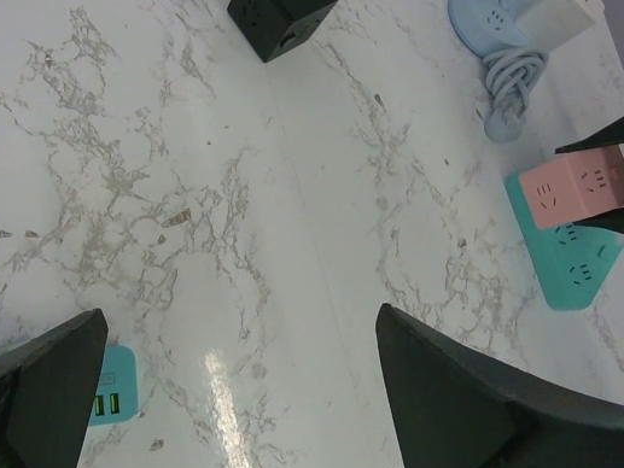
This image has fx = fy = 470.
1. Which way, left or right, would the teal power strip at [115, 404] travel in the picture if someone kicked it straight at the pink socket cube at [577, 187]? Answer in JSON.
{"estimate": "right"}
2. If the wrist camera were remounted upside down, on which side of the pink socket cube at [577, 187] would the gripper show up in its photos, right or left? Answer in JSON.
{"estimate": "right"}
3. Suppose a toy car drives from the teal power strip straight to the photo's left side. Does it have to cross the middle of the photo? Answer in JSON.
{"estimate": "no"}
